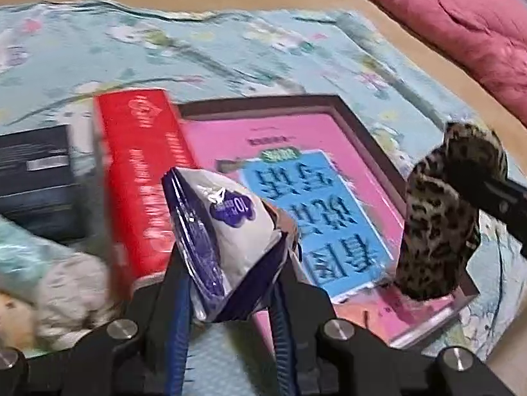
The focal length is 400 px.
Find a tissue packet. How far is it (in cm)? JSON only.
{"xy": [234, 250], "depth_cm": 10.5}
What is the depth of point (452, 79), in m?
0.707
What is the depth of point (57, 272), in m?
0.236
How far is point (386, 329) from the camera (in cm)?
30.8
